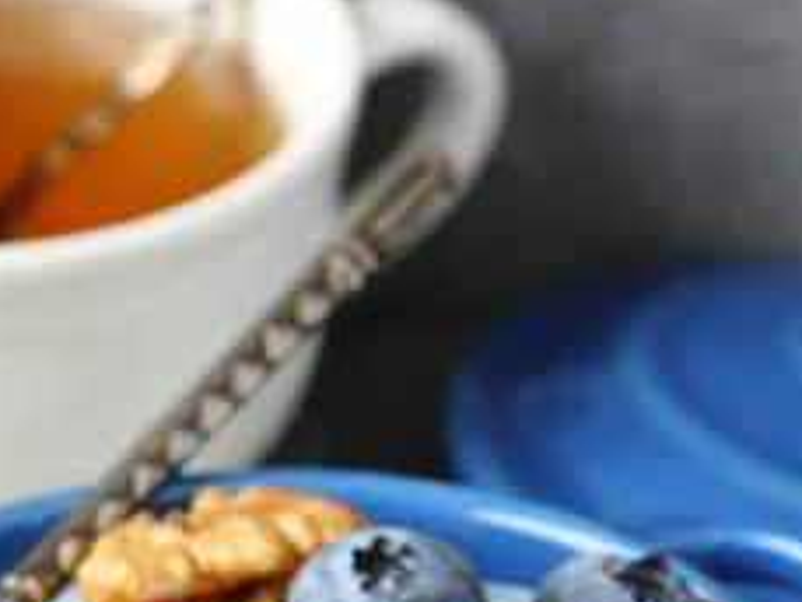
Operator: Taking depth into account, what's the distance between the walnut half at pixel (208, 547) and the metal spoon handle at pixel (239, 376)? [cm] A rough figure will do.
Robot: 3
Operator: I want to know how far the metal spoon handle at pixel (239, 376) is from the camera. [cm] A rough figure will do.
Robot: 45
